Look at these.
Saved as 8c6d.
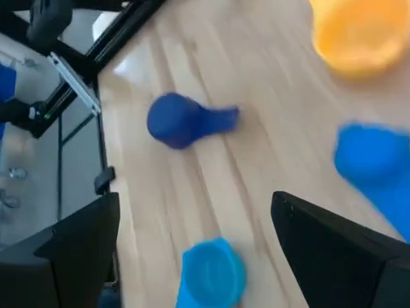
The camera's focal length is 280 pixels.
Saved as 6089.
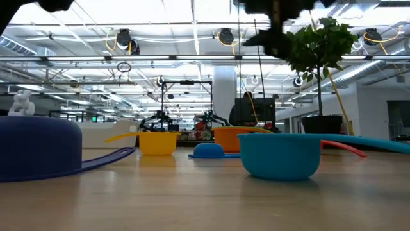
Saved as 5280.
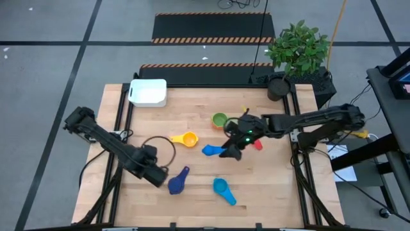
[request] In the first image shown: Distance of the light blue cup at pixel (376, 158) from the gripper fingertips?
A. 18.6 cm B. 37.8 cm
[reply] A.
